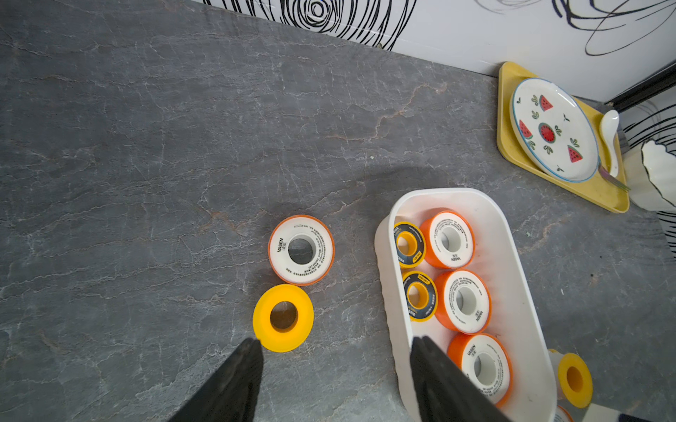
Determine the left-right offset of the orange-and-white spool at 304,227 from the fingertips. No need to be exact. 3 centimetres to the left
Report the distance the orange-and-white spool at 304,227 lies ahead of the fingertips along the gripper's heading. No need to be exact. 16 centimetres
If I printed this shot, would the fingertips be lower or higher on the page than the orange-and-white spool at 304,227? Lower
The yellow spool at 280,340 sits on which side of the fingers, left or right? Left
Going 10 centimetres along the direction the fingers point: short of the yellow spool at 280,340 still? Nope
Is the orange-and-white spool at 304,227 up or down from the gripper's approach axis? Down
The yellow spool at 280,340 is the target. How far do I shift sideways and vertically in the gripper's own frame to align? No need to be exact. 5 centimetres to the left and 11 centimetres down
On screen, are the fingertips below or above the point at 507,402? Above
